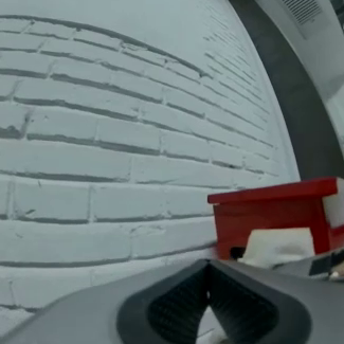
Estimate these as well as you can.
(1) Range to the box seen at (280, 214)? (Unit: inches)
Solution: 6.8 inches.
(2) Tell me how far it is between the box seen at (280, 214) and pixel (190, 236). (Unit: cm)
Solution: 18.6 centimeters.
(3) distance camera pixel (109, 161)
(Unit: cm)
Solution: 27.3 centimeters.
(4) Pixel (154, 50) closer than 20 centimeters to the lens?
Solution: No.
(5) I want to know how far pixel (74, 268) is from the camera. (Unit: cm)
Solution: 20.3 centimeters.
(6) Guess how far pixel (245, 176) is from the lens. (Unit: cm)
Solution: 44.1 centimeters.
